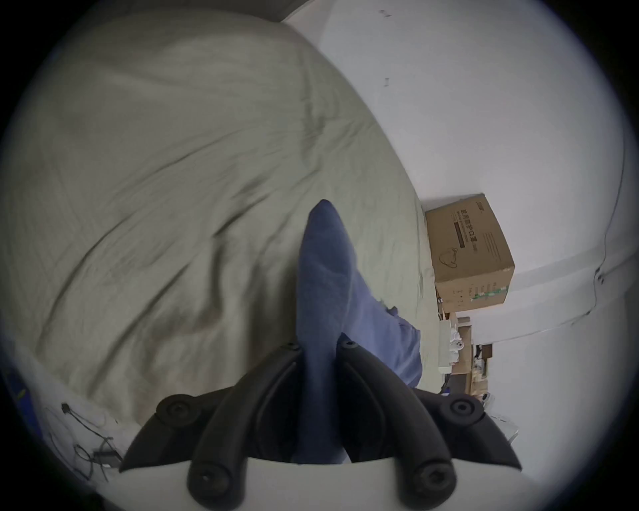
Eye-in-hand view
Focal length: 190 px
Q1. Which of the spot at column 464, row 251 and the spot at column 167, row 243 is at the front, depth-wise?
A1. the spot at column 167, row 243

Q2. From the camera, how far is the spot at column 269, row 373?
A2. 67 mm

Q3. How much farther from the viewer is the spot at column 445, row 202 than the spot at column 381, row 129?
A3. 323 mm

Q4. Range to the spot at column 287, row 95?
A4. 244 mm

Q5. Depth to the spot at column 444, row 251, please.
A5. 994 mm

